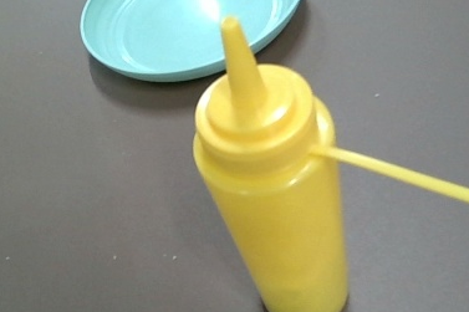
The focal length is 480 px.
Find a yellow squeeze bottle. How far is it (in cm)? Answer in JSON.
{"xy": [263, 121], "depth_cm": 13.9}
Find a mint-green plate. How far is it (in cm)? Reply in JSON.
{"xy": [149, 24], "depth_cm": 42.8}
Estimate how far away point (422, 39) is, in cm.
35.5
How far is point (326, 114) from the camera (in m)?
0.157
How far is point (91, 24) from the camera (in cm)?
42.5
